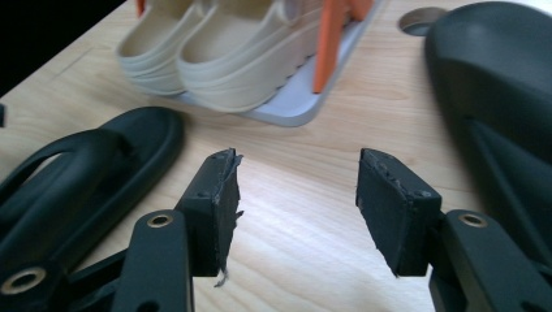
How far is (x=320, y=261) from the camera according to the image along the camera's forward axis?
0.171 meters

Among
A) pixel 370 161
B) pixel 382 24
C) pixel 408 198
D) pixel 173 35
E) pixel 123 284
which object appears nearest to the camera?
pixel 123 284

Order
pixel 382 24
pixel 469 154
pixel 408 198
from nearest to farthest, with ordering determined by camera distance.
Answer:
pixel 408 198, pixel 469 154, pixel 382 24

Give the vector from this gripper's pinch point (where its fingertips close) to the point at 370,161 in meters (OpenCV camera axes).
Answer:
(0.024, -0.006, -0.016)

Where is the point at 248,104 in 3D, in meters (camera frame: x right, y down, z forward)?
(-0.023, -0.044, 0.240)

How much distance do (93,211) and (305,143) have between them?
172mm

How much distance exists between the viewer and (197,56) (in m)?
0.253

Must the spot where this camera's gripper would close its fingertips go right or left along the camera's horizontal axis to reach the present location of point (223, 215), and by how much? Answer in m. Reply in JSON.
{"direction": "left", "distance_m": 0.024}

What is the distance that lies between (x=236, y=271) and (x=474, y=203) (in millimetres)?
152

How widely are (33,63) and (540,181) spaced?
706 millimetres

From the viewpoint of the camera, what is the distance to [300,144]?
227mm

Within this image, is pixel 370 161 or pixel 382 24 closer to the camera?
pixel 370 161

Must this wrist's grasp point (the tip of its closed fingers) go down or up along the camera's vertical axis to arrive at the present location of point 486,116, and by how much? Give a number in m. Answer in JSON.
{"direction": "up", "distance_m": 0.031}

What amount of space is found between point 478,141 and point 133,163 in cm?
24.9

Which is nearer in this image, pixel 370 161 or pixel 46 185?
pixel 370 161

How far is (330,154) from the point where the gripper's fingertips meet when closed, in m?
0.108

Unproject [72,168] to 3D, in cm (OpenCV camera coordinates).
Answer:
(-14.2, 0.8, 19.7)

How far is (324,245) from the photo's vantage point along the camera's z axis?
176 millimetres

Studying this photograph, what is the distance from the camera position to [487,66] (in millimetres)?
179

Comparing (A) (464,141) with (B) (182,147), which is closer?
(A) (464,141)

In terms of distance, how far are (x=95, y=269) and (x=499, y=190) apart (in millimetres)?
178

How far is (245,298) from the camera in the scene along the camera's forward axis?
17.1 cm

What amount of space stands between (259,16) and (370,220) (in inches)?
9.98

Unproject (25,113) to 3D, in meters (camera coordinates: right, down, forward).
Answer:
(-0.347, -0.060, 0.390)

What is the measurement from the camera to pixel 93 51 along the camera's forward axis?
17.86 inches

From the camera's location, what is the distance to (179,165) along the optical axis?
0.251 metres

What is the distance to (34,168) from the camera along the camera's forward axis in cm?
21.9
